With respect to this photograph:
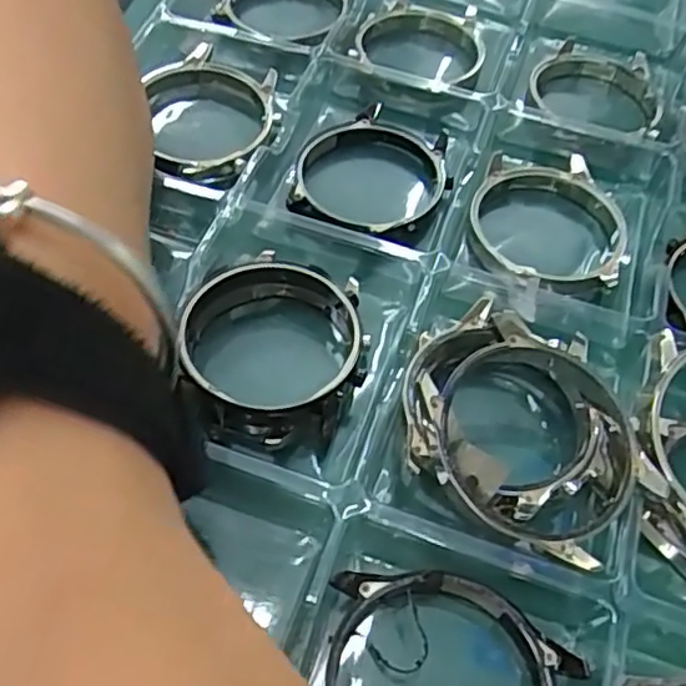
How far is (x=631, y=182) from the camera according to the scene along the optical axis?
24.1 centimetres

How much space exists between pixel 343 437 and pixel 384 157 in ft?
0.334

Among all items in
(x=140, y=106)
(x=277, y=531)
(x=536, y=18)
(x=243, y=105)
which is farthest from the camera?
(x=536, y=18)

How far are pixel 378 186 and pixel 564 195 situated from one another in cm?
6.0

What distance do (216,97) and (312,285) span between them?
9.6 centimetres

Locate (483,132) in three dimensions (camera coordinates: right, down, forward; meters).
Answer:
(0.046, -0.070, 0.242)

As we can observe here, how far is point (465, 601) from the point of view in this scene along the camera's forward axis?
6.38 inches

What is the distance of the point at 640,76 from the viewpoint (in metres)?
0.262

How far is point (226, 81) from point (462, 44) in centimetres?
9.5

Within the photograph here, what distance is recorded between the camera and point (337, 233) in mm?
215

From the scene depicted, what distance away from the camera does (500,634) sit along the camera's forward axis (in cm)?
16.2

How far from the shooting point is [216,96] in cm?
25.2

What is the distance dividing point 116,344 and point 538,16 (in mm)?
236

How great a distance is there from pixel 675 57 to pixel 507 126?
0.090 metres

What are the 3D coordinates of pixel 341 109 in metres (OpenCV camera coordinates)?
(-0.001, -0.081, 0.253)

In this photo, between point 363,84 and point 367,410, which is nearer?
point 367,410

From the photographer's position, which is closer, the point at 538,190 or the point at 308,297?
the point at 308,297

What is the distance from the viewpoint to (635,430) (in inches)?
6.65

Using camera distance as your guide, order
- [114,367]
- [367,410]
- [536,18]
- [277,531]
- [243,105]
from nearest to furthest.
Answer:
[114,367] → [277,531] → [367,410] → [243,105] → [536,18]

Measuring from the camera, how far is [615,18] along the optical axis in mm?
283

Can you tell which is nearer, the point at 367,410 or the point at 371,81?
the point at 367,410

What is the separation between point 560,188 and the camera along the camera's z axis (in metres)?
0.233

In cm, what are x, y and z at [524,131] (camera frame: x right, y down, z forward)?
(6.0, -7.0, 24.2)
